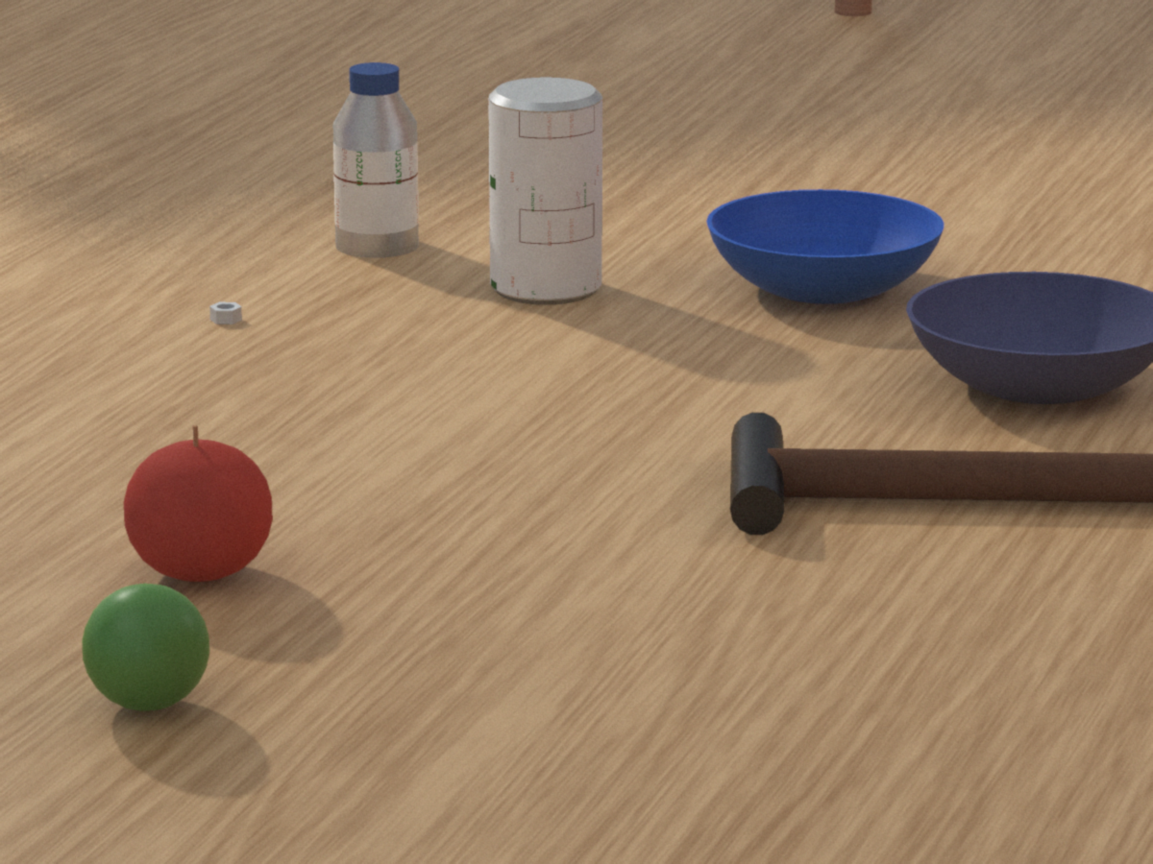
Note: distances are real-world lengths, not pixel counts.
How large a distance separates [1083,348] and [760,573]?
37.4 cm

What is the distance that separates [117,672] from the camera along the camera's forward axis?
177.1 cm

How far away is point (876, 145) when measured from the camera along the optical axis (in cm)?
268.6

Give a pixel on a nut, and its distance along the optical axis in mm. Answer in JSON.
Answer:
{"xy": [226, 313], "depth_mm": 2321}

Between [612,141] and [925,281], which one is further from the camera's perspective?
[612,141]

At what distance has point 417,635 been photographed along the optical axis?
6.179ft

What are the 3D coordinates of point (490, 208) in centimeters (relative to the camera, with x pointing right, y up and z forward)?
(-5.0, 13.1, 236.2)

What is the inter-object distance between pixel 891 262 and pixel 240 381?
1.264 ft

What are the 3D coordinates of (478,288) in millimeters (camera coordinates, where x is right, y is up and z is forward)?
(-58, 85, 2389)

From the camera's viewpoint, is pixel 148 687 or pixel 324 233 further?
pixel 324 233

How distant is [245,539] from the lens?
1.922m

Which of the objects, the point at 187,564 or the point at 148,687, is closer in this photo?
the point at 148,687

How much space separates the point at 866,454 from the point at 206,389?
392mm

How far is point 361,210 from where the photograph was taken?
2438mm

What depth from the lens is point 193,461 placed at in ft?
6.299

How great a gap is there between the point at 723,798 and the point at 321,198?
936mm

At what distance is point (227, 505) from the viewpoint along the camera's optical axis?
1.913 meters

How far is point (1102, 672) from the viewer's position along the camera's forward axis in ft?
6.041

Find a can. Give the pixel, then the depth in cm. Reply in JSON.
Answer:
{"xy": [546, 190], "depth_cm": 233.1}
